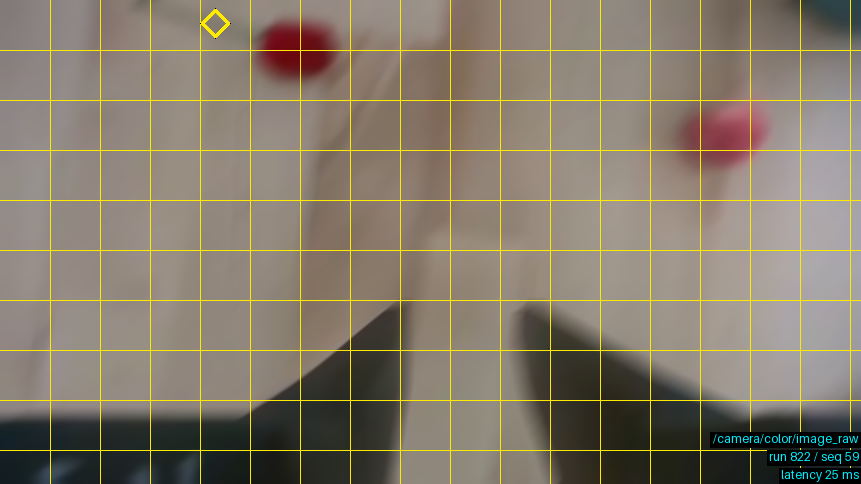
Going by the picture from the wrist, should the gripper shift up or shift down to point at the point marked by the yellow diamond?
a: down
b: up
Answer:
b
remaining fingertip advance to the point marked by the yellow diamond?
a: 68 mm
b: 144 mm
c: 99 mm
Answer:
c
